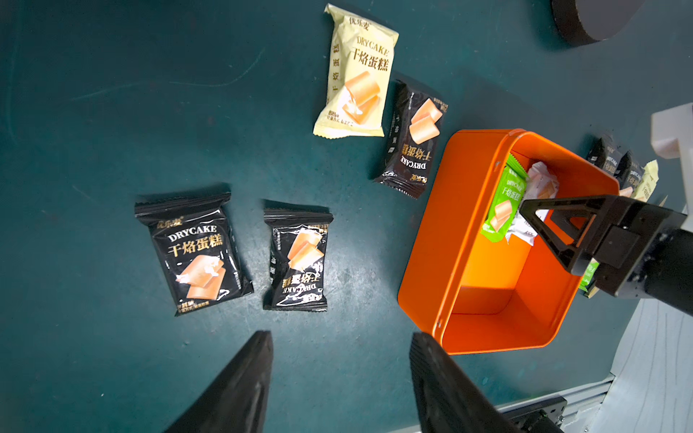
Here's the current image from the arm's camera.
What distance is the spot at (553, 56) from the camera at, in centimeters? Digits only. 24.2
How far is the spot at (627, 84) from me, looking through this camera, in centimeters? Digits only. 29.7
Is the distance from the camera to the spot at (133, 128) smaller than the distance from the camera to the spot at (245, 349)? No
Depth to the spot at (164, 25), please. Report lengths in centimeters. Digits only. 13.4
